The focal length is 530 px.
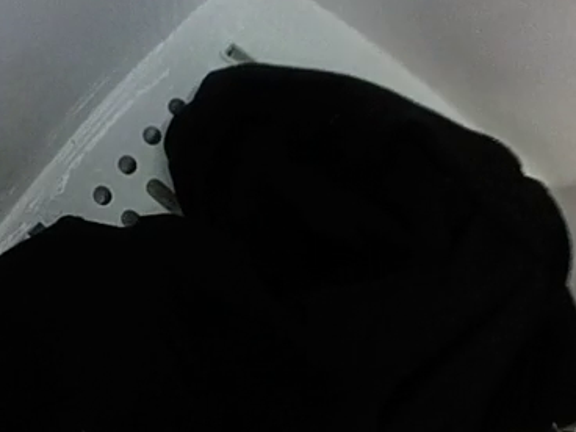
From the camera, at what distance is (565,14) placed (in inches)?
6.84

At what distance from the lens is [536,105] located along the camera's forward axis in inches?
8.89

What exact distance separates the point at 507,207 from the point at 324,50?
0.126m

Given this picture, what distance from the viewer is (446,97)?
0.267 meters

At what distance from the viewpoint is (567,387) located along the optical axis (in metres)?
0.177

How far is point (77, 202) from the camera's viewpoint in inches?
9.23

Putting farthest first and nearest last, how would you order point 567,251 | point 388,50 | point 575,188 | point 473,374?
point 388,50, point 575,188, point 567,251, point 473,374

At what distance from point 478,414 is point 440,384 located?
0.075ft

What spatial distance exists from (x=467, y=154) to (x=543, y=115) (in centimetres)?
5.5

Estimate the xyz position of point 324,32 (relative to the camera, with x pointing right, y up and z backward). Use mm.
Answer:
(19, 97, -267)

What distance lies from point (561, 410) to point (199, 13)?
0.250m

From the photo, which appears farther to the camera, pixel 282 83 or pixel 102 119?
pixel 102 119

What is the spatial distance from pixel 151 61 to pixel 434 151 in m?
0.146

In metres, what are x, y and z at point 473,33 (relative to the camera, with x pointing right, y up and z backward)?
(0.083, 0.082, -0.217)

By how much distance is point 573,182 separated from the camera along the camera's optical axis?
0.796 feet

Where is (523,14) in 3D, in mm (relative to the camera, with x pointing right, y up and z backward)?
(95, 81, -189)

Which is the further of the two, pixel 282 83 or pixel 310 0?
pixel 310 0

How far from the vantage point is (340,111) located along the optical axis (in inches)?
8.31

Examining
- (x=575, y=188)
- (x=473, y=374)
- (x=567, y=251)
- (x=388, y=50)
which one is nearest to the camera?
(x=473, y=374)

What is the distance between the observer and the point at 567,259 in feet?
0.693

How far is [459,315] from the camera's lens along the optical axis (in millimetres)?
193

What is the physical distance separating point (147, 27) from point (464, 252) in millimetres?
175
